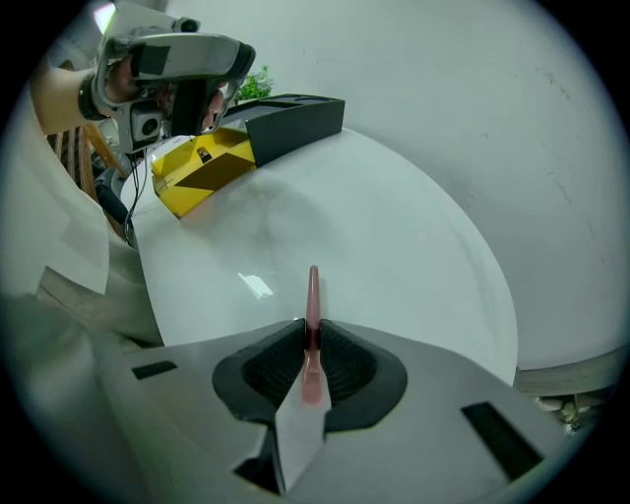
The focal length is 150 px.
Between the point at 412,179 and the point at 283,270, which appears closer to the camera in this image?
the point at 283,270

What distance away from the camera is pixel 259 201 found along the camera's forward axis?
0.627 ft

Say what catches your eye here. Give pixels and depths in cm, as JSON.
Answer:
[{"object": "pink pencil", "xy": [312, 295], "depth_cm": 12.6}]

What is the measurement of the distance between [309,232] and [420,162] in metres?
0.35

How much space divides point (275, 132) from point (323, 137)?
0.450ft

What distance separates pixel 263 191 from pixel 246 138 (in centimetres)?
10.0

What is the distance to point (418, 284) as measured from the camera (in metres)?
0.14

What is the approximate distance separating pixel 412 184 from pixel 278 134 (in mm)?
248

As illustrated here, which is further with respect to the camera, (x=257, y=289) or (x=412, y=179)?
(x=412, y=179)

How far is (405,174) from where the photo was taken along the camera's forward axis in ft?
0.77

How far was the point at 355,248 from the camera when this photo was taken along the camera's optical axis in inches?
6.20

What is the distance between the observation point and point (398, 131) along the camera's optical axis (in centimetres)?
27.6

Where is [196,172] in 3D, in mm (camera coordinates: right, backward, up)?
(-159, -158, 102)

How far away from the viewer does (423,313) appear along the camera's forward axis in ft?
0.40

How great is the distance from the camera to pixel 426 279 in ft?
0.46

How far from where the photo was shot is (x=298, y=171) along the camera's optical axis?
225 mm

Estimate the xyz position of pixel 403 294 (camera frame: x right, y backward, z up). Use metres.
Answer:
(0.090, -0.132, -0.047)

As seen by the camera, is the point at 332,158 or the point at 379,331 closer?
the point at 379,331
